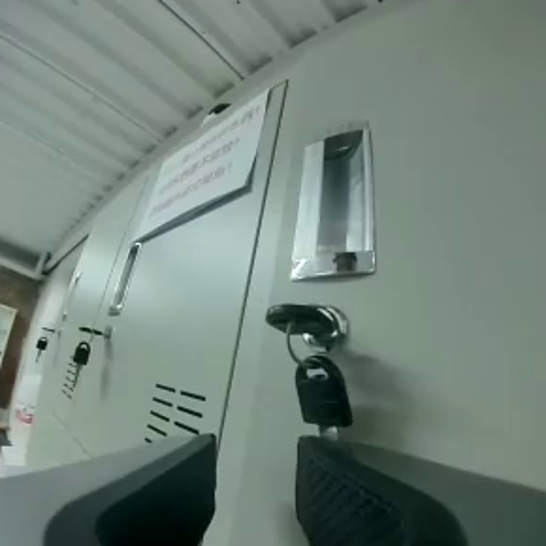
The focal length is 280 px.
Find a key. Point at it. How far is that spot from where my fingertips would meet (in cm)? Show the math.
Where the fingertips would meet: at (237, 435), depth: about 10.7 cm
Key: at (321, 383), depth: about 10.9 cm
Ahead = object depth - fingertip depth = 10.9 - 10.7 = 0.2 cm
Right of the fingertips: about 3.3 cm
Down from the fingertips: about -2.1 cm
Straight-line distance = sqrt(ahead^2 + right^2 + down^2) = sqrt(0.2^2 + 3.3^2 + (-2.1)^2) = 3.9 cm
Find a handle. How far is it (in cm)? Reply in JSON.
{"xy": [336, 204], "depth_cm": 15.8}
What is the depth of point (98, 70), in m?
1.153
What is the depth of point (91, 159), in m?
1.842
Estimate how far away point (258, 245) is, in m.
0.191
